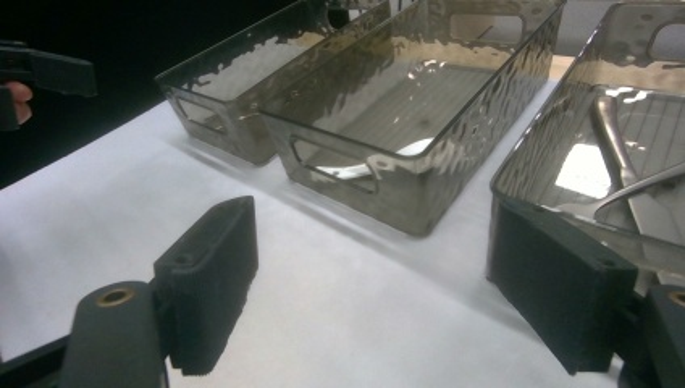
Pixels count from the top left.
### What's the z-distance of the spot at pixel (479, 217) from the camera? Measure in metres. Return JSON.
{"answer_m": 0.258}

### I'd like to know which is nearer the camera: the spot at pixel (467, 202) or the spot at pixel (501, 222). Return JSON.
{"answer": "spot at pixel (501, 222)"}

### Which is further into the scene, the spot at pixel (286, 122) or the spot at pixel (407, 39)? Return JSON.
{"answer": "spot at pixel (407, 39)"}

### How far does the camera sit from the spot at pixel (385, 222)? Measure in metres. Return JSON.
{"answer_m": 0.266}

